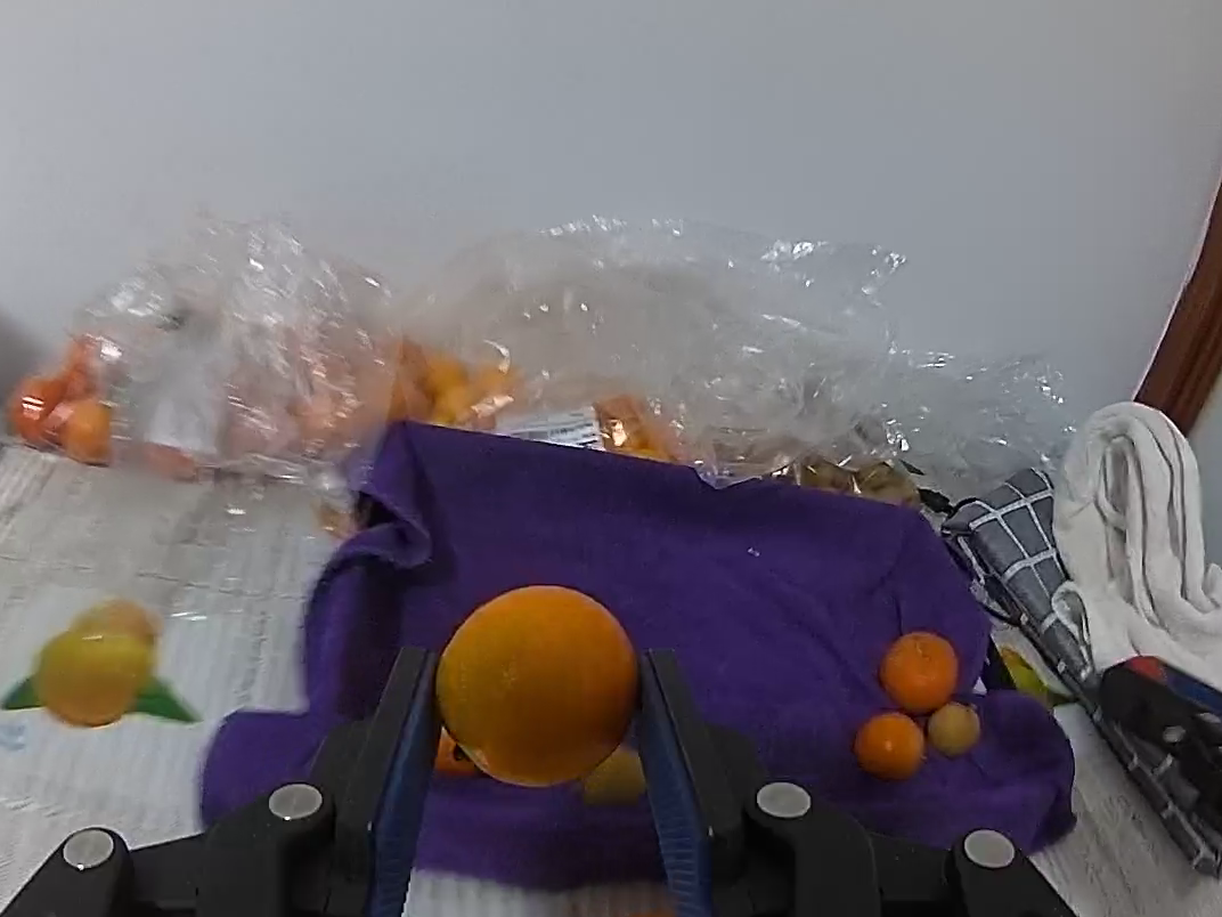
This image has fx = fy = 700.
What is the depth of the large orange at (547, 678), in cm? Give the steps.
True span ≈ 3.3 cm
Opposite edges: (464, 749), (616, 621)
Span in the image = sqrt((616 - 464)^2 + (749 - 621)^2) = 199 px
Distance = focal length * true span / span in the image = 700 * 3.3 / 199 = 11.6 cm
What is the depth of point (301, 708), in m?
0.255
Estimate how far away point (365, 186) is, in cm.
39.4
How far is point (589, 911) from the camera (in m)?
0.214
